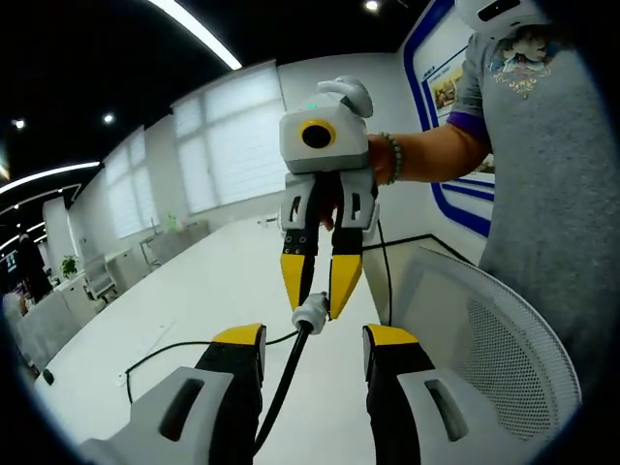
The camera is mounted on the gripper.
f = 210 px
Who's farther from the camera here, the point at (209, 248) or the point at (336, 359)? Answer: The point at (209, 248)
Who's farther from the camera here, the point at (256, 150) or the point at (445, 242)? Answer: The point at (256, 150)
Who's farther from the camera here, the point at (251, 189) or the point at (449, 223)? Answer: The point at (251, 189)
If you stretched a string from the point at (336, 359) straight to the point at (209, 248), how long would it be, in meters? Answer: 1.20 m
Depth reading at the point at (269, 202), in meters? Answer: 2.50 m
I need the actual distance from the point at (445, 242) to the point at (449, 223), not the on-screen one. Give it in meters. Answer: 0.27 m
